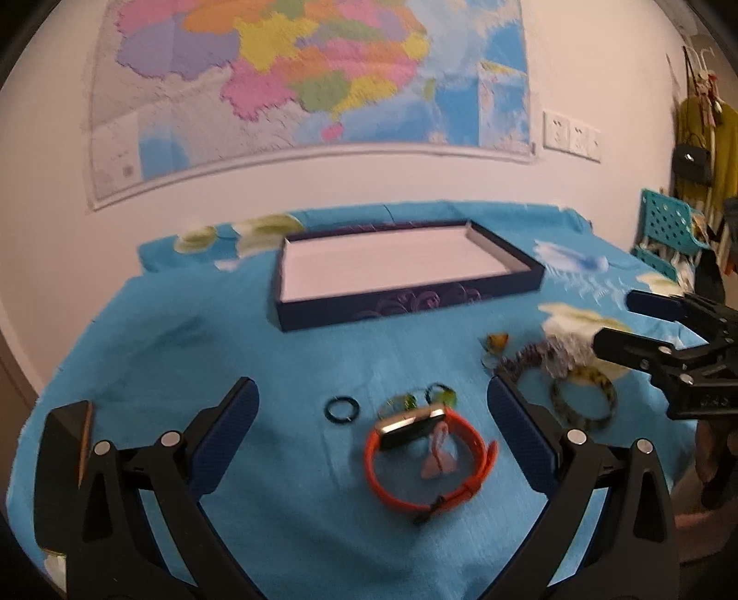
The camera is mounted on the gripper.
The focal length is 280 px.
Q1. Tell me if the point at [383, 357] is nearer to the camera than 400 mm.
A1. yes

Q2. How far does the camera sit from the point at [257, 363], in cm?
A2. 21.1 cm

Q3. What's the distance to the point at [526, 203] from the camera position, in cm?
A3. 53.6 cm

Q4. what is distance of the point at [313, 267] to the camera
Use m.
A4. 0.355 m

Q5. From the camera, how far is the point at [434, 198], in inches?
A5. 19.6 in

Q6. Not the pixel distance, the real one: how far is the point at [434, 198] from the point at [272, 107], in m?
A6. 0.331 m

